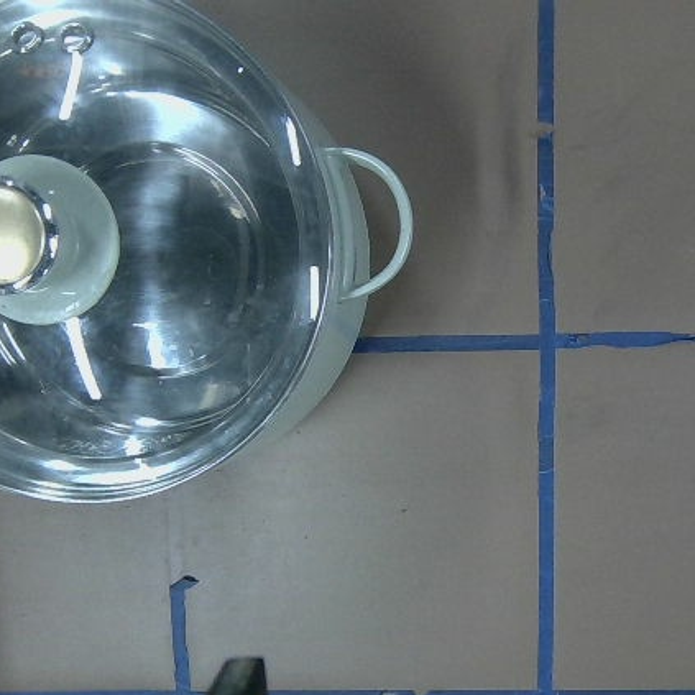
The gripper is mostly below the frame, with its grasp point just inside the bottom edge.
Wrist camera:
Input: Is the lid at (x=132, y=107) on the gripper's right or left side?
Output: left
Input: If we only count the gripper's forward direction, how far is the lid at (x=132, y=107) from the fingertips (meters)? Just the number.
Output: 0.227
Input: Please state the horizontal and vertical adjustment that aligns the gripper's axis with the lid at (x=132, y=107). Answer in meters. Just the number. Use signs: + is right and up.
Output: -0.161, 0.178
